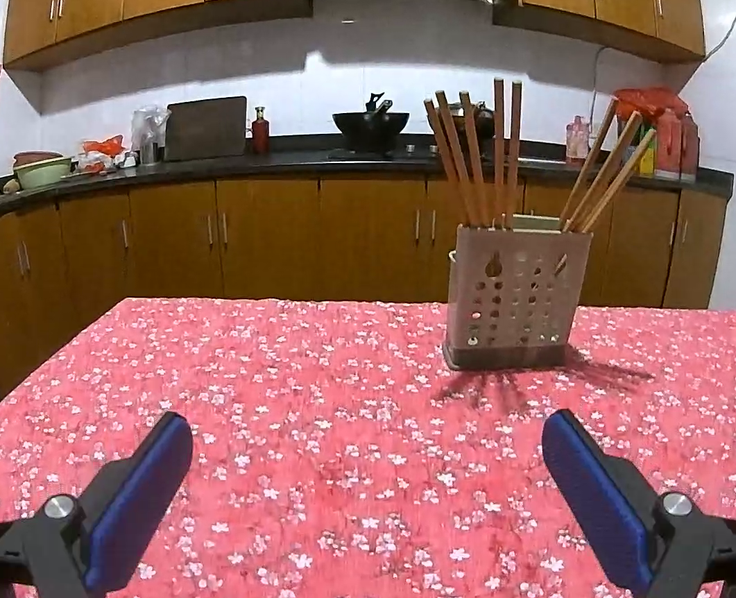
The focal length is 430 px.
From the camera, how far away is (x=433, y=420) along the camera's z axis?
0.340 meters

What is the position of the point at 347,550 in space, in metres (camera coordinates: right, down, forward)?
(-0.012, 0.146, 0.218)

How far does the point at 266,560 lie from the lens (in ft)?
0.680

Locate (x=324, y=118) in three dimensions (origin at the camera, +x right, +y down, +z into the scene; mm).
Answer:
(-205, -859, 1905)

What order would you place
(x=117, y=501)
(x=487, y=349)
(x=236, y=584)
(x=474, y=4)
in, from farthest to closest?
(x=474, y=4) > (x=487, y=349) > (x=236, y=584) > (x=117, y=501)

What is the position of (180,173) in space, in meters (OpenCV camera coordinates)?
(-0.698, -0.469, 1.435)

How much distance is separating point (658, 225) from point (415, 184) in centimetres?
111.1

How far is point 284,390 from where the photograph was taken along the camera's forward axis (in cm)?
37.7

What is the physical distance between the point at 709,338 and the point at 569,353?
10.25 inches

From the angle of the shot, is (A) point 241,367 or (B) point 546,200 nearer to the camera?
(A) point 241,367

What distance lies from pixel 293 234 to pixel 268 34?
1096 millimetres

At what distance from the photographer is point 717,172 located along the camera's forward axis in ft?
5.088

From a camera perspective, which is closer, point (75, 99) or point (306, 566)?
point (306, 566)

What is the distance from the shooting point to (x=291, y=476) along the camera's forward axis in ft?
0.903

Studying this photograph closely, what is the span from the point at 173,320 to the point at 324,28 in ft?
5.964

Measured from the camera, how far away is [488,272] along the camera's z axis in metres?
0.384

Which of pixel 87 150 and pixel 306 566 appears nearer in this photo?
pixel 306 566

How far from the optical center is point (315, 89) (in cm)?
185.4

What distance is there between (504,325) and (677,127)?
199.1cm

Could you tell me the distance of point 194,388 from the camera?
0.374 meters

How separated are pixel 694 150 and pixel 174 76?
2.685 m

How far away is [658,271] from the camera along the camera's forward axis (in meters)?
1.614

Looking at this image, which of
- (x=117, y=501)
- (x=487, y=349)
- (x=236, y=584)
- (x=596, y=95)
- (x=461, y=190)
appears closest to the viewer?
(x=117, y=501)
